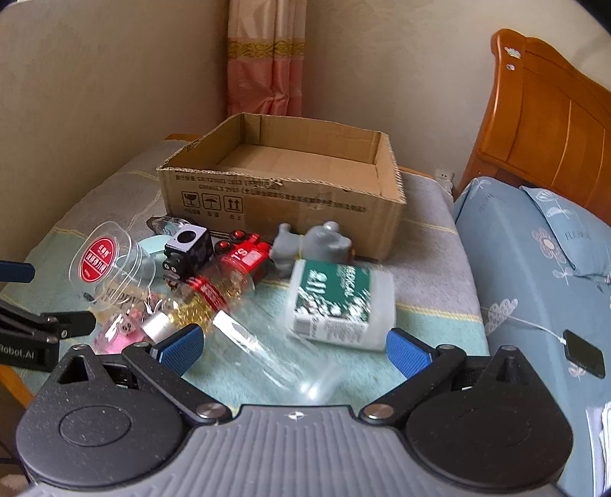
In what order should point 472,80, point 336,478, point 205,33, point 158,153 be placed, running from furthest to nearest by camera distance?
point 472,80 > point 205,33 > point 158,153 > point 336,478

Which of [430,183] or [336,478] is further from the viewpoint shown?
[430,183]

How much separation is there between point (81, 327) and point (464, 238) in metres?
0.99

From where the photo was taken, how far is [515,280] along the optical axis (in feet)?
1.68

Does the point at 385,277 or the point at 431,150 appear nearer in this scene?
the point at 385,277

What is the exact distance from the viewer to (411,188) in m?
0.43

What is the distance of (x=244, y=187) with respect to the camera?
0.26 m

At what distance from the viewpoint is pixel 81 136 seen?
34.6 centimetres

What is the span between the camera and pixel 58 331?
0.12 metres

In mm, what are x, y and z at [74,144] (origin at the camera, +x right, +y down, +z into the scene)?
(-371, -198, 338)

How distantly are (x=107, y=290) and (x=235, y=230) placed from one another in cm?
13.1

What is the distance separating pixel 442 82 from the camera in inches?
31.61

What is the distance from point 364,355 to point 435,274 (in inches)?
5.52

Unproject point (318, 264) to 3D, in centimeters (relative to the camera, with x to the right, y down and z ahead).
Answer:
(1.8, 0.2, 23.1)

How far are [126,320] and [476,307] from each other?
33.5cm

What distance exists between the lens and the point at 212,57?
638 millimetres

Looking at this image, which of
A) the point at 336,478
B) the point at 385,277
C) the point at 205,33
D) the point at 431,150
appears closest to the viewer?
the point at 336,478

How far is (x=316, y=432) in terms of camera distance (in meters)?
0.05

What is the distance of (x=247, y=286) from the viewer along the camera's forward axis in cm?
23.0

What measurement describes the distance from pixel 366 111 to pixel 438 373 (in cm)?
111.7

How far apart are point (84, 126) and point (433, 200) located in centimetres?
60.1

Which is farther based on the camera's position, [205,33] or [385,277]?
[205,33]

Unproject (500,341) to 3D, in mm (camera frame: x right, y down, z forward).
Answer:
(461, 179, 503)
